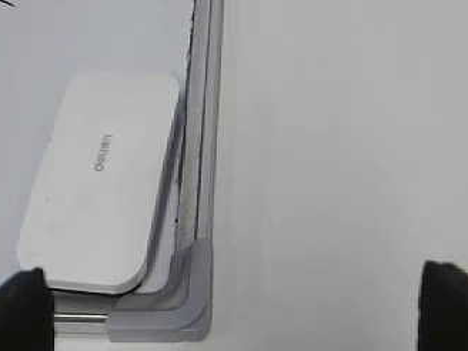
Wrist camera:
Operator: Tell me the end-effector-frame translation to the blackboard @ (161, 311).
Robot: Left: 3.1 cm, down: 12.6 cm, forward: 17.5 cm
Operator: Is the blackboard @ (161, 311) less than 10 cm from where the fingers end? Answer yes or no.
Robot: No
